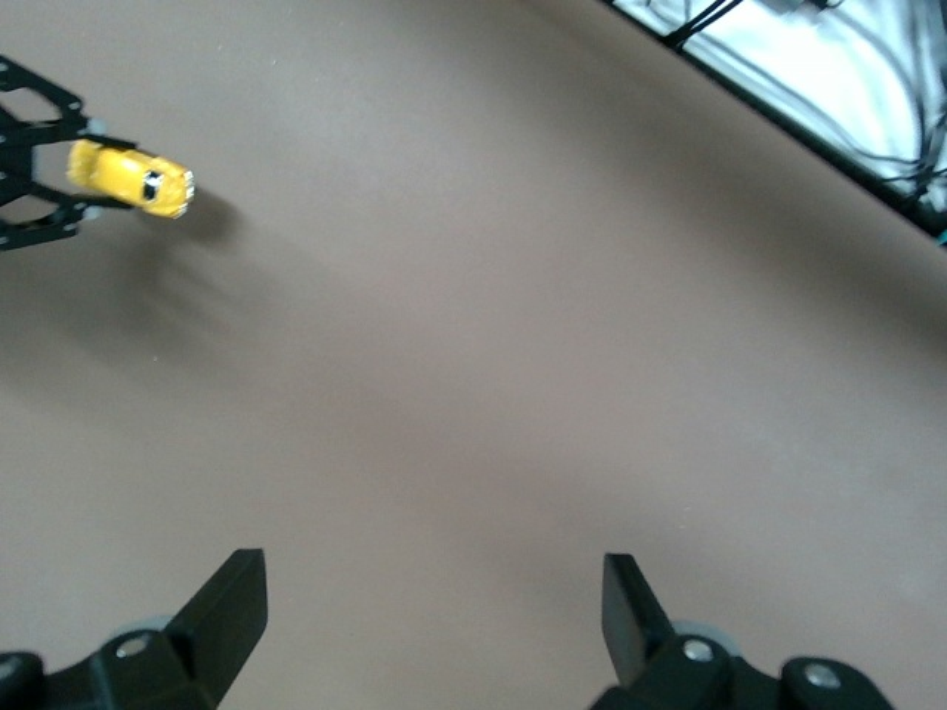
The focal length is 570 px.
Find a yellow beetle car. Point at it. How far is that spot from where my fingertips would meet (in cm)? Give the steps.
Where the fingertips would meet: pixel (439, 565), depth ≈ 16.4 cm
Yellow beetle car: pixel (153, 184), depth ≈ 48.7 cm
Ahead = object depth - fingertip depth = 48.7 - 16.4 = 32.3 cm
Right of the fingertips ≈ -26.7 cm
Down from the fingertips ≈ -20.8 cm
Total distance = √(ahead² + right² + down²) = √(32.3² + (-26.7)² + (-20.8)²) = 46.8 cm
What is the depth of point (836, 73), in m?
0.512
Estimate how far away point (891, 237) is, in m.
0.525
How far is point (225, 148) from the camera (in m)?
0.547
